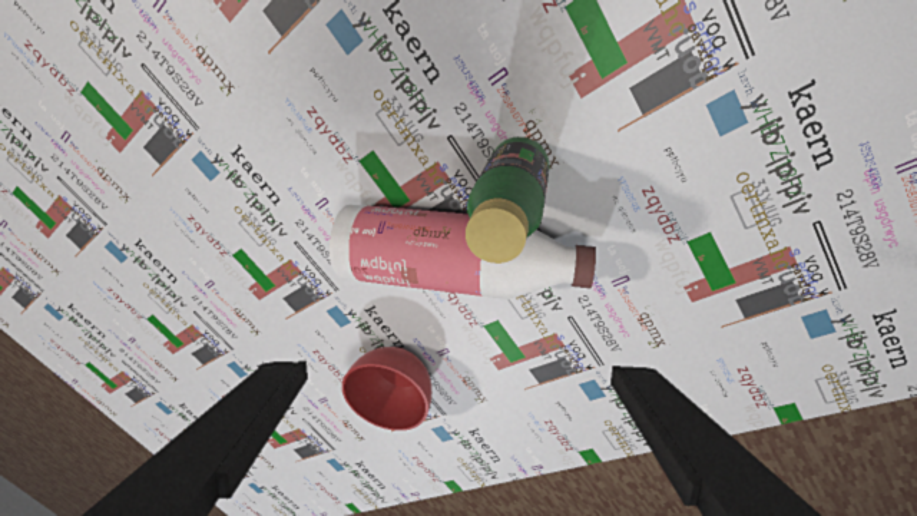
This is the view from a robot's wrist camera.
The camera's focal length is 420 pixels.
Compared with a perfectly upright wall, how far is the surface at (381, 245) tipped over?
61 deg
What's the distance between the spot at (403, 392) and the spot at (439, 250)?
21.3cm
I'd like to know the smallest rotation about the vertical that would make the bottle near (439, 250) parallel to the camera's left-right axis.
0 deg
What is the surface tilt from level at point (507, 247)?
0 deg
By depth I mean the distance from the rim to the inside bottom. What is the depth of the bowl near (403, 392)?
4.0cm
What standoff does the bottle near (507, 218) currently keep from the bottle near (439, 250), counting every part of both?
0.9cm
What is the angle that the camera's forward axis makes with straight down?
32 deg
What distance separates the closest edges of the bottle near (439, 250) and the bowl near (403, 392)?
8.3cm
